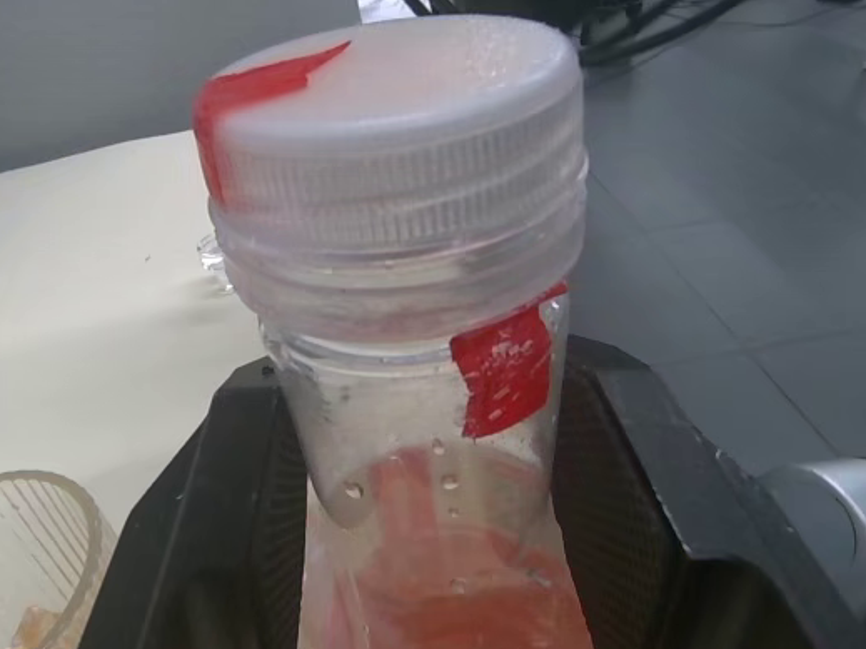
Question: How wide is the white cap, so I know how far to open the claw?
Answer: 34 mm.

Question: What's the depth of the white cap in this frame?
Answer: 53 mm.

